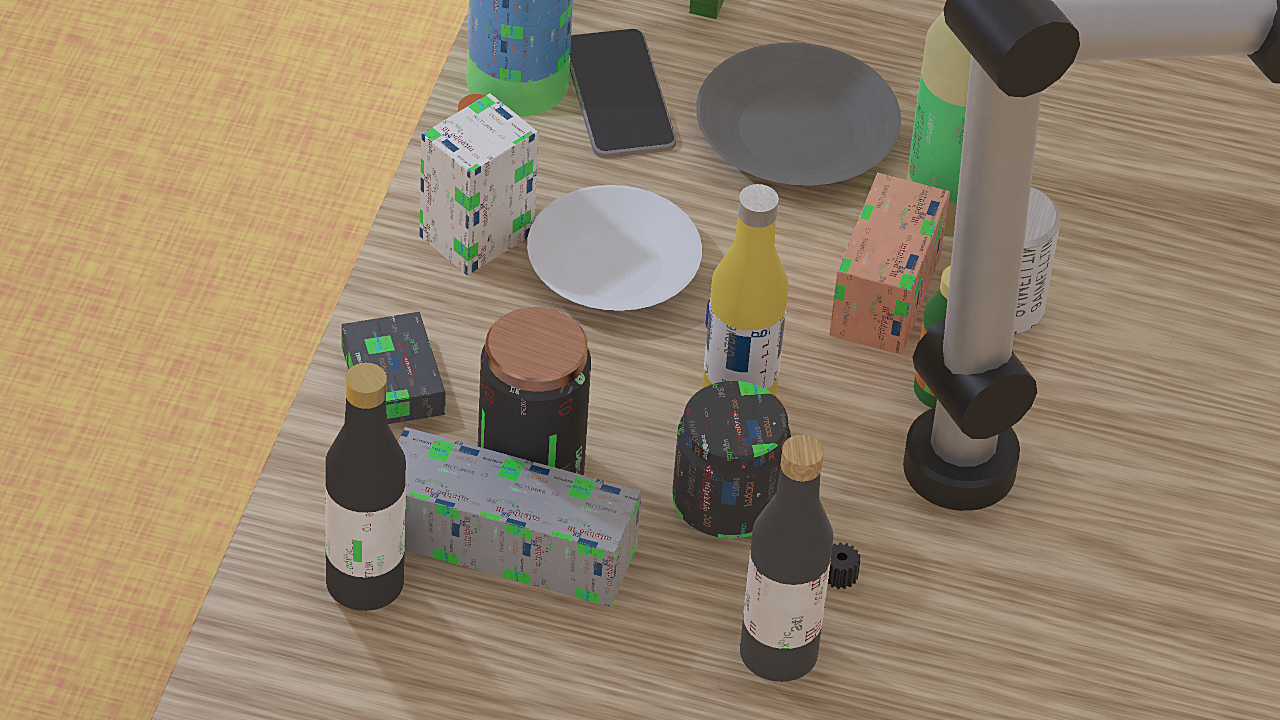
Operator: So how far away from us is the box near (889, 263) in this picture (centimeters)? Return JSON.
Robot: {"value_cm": 340}
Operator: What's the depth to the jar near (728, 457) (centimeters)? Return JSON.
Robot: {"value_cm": 322}
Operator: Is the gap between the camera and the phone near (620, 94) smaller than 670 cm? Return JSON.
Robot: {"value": true}
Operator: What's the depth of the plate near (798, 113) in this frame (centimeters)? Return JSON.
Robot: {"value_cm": 362}
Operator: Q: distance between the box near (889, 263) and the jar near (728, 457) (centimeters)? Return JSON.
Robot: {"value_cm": 27}
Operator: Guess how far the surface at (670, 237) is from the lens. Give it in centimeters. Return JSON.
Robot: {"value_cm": 350}
